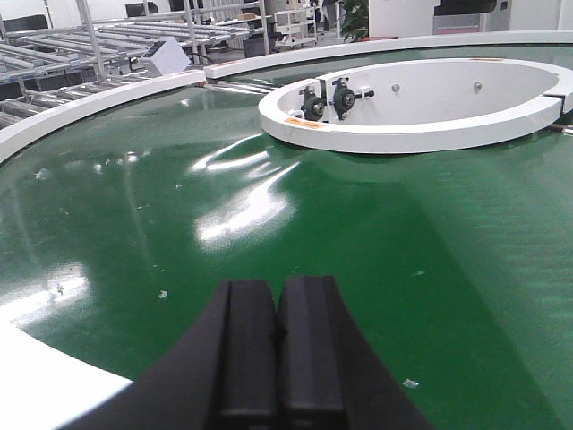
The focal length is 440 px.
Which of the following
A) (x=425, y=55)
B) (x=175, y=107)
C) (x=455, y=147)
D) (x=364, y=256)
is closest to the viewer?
(x=364, y=256)

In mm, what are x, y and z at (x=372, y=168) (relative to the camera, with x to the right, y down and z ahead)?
(130, -36, 609)

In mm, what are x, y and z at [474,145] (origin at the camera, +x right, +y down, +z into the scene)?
(276, -70, 629)

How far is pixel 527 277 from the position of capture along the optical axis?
1.196 ft

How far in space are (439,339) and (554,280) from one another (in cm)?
12.1

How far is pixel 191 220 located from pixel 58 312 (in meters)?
0.179

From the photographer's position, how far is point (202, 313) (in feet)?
0.345

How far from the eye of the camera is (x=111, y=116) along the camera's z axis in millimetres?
1111

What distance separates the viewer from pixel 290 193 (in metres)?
0.566

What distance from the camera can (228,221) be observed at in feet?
1.685

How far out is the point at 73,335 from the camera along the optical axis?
14.11 inches

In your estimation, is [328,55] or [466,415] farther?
[328,55]

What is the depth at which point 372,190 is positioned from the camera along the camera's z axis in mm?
548

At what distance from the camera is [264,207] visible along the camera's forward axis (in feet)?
1.766

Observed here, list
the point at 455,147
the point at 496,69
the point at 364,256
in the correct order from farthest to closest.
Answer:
the point at 496,69
the point at 455,147
the point at 364,256

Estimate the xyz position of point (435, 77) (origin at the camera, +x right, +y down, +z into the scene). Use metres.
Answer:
(0.391, -0.293, 1.109)

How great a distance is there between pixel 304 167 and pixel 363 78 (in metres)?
0.571

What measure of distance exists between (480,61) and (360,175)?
2.118ft

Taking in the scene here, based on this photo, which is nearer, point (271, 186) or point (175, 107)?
point (271, 186)

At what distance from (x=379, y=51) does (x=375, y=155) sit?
106.9 cm

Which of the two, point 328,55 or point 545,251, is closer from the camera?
point 545,251

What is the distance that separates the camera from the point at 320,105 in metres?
1.038

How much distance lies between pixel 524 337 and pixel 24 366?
1.067ft
